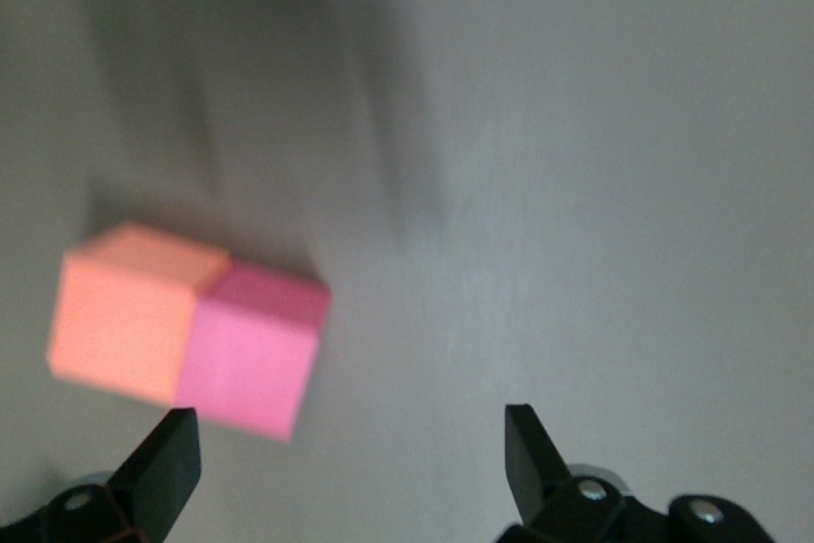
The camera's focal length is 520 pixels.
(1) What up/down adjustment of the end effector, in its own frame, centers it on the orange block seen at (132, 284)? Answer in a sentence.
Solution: For the arm to point straight at the orange block seen at (132, 284), its up/down shift in the gripper's frame is 21 mm up.
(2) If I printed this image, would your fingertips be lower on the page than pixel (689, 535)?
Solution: No.
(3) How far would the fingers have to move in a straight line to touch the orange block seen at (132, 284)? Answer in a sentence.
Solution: The orange block seen at (132, 284) is located 138 mm from the end effector's fingertips.
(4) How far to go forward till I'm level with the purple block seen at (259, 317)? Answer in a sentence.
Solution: Ignoring sideways offset, the purple block seen at (259, 317) is ahead of the fingertips along the tool axis by 89 mm.
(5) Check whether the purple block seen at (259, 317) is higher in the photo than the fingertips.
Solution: Yes.
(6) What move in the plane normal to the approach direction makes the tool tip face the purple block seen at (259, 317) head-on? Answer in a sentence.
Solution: Aiming the tool tip at the purple block seen at (259, 317) without moving forward requires 50 mm to the left and 4 mm up.
